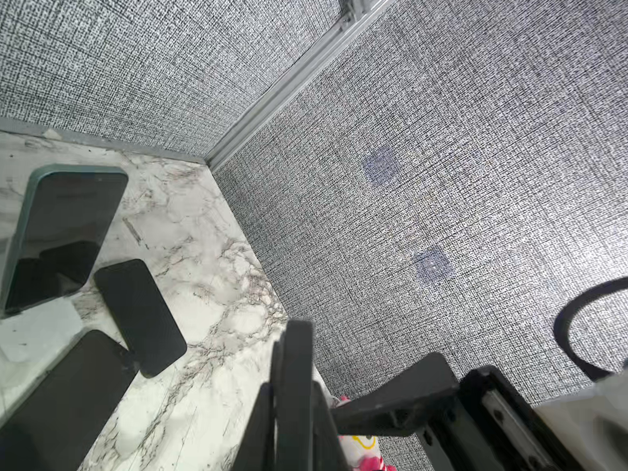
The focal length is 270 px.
Horizontally, the gripper falls on this side of the green-cased phone at pixel x=64, y=231 in the photo: right
Vertical direction in the photo, the green-cased phone at pixel x=64, y=231 to the flat black phone at pixel x=138, y=315: down.
The direction the flat black phone at pixel x=138, y=315 must move sideways to be horizontally centred in the image is right.
